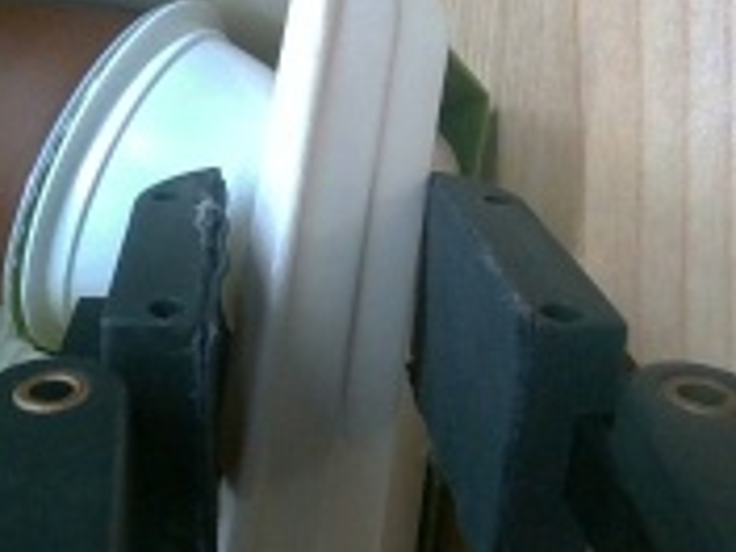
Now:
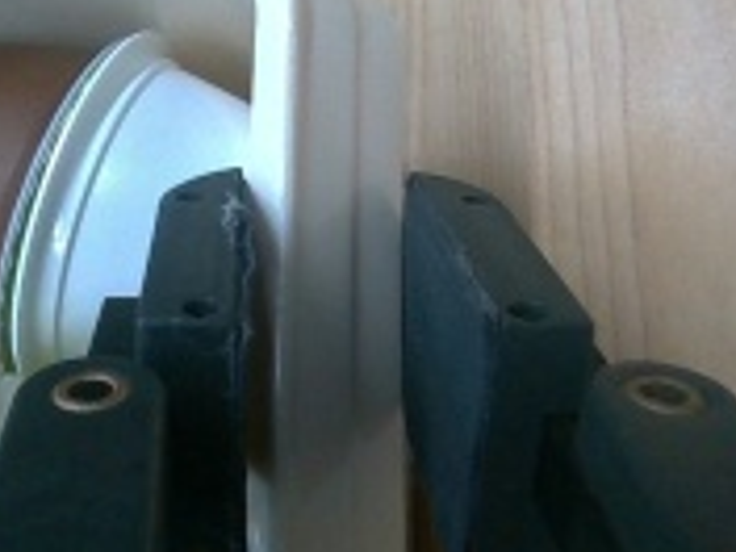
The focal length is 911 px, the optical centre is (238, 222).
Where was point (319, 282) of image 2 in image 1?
moved
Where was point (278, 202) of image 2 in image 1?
moved
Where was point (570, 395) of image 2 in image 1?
on the gripper
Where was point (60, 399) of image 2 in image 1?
on the gripper
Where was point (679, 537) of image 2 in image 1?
on the gripper
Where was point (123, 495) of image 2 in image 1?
on the gripper
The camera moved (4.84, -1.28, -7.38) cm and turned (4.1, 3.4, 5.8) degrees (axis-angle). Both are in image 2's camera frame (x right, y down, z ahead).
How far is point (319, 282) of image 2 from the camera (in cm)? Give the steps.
In image 1: it moved, so can't triangulate
Estimated depth ~ 9.2 cm
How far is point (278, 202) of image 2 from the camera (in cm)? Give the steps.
In image 1: it moved, so can't triangulate
Estimated depth ~ 9.1 cm
